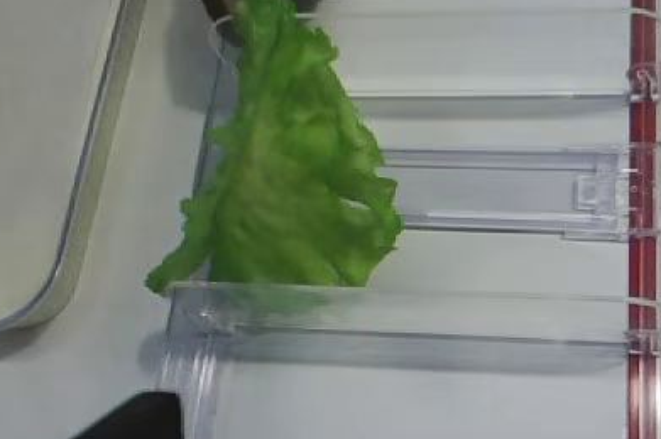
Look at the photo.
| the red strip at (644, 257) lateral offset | 8 centimeters to the right |
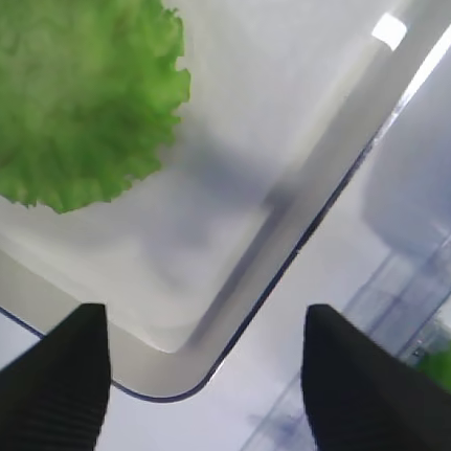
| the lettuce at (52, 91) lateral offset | 6 centimeters to the left |
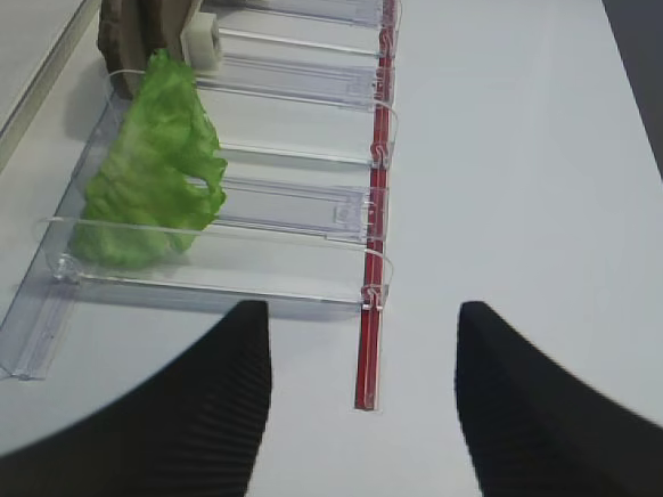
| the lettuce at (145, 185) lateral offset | 11 centimeters to the left |
